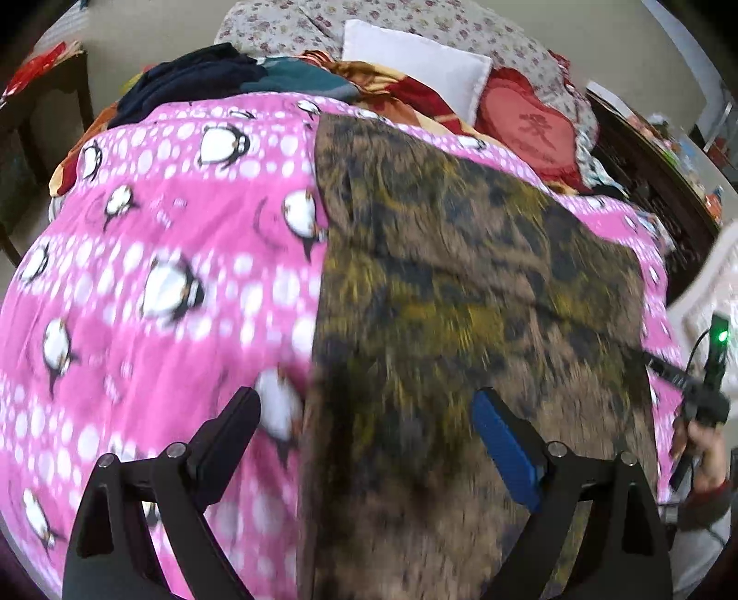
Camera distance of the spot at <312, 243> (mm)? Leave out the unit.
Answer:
194
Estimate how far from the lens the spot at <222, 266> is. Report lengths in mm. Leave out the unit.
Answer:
173
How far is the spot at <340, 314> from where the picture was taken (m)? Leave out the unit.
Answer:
0.160
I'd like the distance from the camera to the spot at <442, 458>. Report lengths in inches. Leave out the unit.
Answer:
5.6
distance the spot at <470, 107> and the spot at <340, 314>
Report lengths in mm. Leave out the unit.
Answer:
740
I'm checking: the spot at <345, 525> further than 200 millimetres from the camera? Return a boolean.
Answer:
False
